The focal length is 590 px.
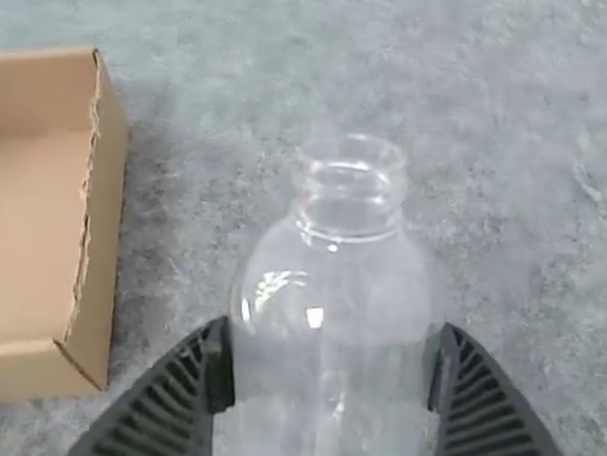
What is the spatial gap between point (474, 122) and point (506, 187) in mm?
51

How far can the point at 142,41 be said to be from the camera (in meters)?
0.40

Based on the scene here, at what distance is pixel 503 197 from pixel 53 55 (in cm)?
23.8

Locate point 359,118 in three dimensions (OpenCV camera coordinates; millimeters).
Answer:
(33, -65, 354)

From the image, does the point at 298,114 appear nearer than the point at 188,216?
No

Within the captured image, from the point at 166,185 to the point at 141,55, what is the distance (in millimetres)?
114

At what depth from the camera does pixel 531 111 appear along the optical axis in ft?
1.16

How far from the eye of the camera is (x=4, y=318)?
28.1 centimetres

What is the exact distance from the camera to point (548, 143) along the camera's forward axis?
1.110 ft

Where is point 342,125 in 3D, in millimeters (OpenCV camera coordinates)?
(23, -61, 352)

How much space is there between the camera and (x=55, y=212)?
31.7 centimetres

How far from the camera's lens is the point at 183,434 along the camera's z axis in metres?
0.10

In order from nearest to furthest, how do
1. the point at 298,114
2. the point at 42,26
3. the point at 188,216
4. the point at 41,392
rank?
the point at 41,392 < the point at 188,216 < the point at 298,114 < the point at 42,26

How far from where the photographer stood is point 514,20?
40.6cm

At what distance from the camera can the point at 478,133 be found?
34.5 centimetres

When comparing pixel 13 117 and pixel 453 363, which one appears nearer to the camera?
pixel 453 363

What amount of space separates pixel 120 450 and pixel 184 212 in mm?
232

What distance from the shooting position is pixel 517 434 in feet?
0.31

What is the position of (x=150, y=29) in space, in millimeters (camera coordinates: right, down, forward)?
(-103, -134, 410)

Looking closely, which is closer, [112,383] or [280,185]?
[112,383]

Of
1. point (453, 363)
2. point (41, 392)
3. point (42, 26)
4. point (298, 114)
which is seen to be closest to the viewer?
point (453, 363)

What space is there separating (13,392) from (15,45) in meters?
0.26

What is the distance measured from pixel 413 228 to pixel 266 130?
10.8 cm
